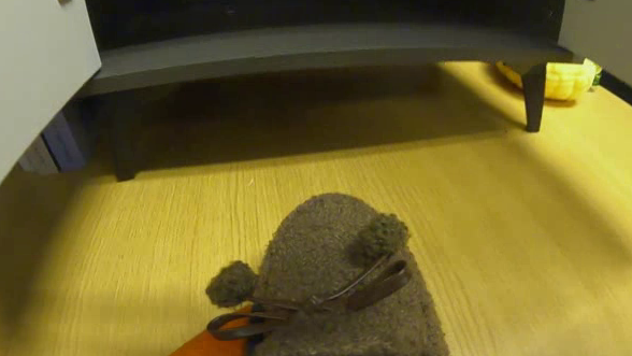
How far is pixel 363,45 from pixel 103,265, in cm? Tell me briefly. Somewhere around 29 cm.
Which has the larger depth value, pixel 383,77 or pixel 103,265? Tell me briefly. Pixel 383,77 is more distant.
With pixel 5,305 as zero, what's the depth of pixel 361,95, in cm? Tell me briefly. Around 26 cm deeper.
